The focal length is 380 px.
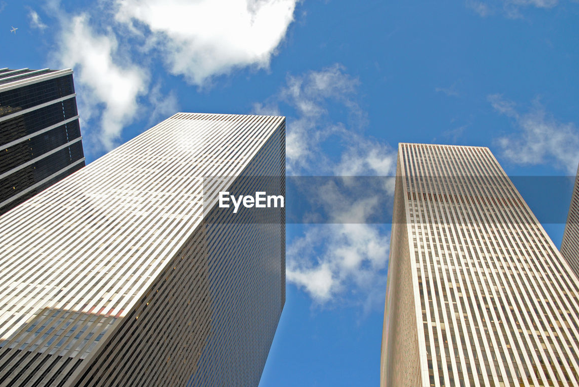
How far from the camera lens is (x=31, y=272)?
7448 cm

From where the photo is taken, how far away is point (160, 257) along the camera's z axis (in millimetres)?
78426

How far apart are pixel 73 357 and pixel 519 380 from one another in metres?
68.9

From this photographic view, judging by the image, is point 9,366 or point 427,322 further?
point 427,322

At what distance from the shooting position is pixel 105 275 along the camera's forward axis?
74.4 metres

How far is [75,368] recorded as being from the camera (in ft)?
181

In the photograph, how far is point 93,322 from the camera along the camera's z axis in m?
63.3

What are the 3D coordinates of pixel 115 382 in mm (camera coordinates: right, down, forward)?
(-27724, 30275, 60878)

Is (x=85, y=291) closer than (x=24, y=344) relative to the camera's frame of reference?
No

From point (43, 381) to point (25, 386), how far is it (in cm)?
215

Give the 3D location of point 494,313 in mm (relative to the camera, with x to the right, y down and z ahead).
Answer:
(40019, 23627, 72635)

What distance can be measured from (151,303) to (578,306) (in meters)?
83.9

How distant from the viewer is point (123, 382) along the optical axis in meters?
62.6

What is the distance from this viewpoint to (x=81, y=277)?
73686 millimetres

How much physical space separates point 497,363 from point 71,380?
66042mm

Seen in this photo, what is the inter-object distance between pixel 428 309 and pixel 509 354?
15.2 m

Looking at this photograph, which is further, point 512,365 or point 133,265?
point 133,265

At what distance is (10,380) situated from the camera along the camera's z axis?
5332 cm

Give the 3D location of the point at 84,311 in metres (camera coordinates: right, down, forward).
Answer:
(-35.02, 20.35, 65.54)

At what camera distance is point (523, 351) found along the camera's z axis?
211 feet

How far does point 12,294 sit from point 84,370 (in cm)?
2507
